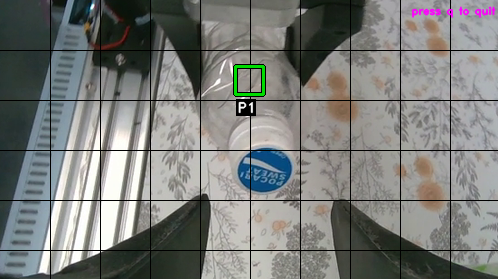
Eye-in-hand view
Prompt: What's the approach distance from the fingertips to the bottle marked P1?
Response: 2.8 inches

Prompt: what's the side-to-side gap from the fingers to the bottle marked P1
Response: left by 0.4 inches

